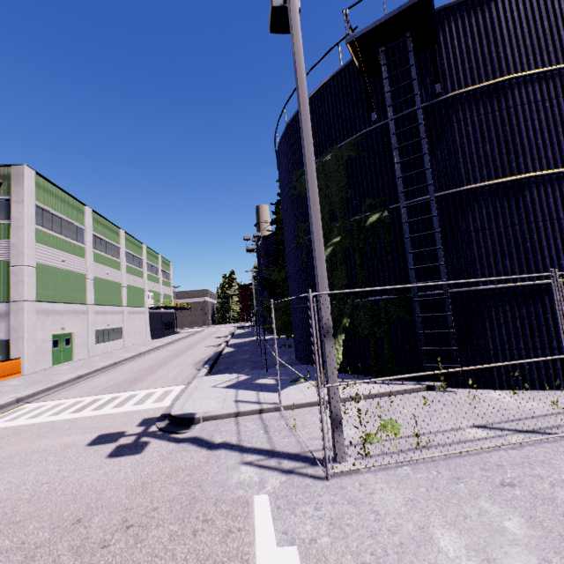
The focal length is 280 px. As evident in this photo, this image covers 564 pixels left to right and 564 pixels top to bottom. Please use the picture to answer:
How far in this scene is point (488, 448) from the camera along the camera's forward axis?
514cm

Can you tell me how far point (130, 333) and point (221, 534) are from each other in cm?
3878

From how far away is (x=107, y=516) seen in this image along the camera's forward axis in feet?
14.5

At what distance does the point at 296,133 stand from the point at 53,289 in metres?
22.8

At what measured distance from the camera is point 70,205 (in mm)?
26203

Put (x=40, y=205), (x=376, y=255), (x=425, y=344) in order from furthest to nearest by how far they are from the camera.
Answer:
(x=40, y=205) → (x=376, y=255) → (x=425, y=344)

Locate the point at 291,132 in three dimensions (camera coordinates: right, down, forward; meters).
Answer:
(0.46, -7.49, 14.13)

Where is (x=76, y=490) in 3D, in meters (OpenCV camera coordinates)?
(-3.81, 3.85, 5.21)

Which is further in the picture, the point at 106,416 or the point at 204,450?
the point at 106,416

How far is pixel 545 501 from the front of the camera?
3756 mm

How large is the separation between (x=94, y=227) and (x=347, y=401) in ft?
106

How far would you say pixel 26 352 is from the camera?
63.7 feet

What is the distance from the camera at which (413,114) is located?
9.53 meters

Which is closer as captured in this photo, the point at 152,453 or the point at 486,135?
the point at 152,453

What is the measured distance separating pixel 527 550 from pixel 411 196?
28.8 ft

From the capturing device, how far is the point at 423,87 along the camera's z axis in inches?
371

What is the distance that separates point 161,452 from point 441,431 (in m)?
6.16

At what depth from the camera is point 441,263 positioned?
860 cm

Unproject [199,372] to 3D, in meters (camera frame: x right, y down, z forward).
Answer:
(-4.39, 4.81, 15.03)

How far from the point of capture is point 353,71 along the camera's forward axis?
10859 mm

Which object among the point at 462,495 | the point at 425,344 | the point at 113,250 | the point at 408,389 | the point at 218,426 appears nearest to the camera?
the point at 462,495

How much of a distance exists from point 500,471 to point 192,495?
5.00 m
